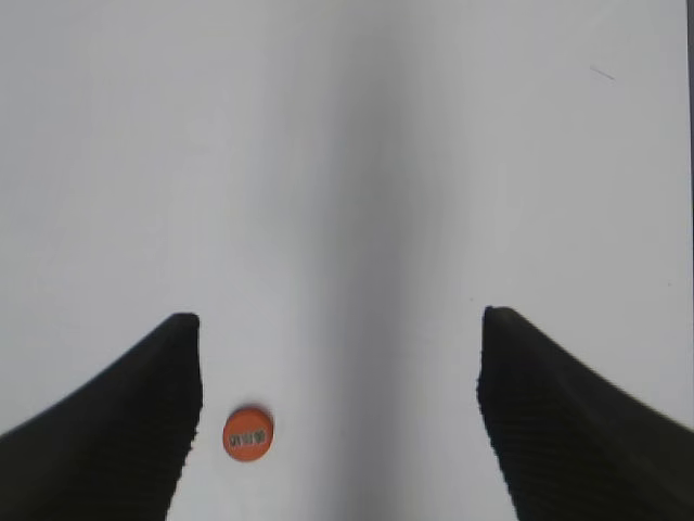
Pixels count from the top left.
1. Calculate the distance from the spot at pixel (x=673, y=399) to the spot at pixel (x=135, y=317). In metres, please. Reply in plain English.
Straight-line distance, the spot at pixel (x=673, y=399) to the spot at pixel (x=135, y=317): 0.335 metres.
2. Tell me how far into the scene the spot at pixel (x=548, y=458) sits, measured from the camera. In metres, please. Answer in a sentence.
Seen from the camera, the spot at pixel (x=548, y=458) lies at a depth of 0.088 metres.
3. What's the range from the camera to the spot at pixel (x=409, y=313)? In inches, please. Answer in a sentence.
Relative to the camera, the spot at pixel (x=409, y=313) sits at a depth of 12.8 inches.
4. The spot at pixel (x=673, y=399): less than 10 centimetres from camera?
no
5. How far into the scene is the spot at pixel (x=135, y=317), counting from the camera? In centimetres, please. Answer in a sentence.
From the viewpoint of this photo, the spot at pixel (x=135, y=317) is 31.1 centimetres away.
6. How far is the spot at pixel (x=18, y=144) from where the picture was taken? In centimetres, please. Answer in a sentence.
From where the picture was taken, the spot at pixel (x=18, y=144) is about 30.7 centimetres away.
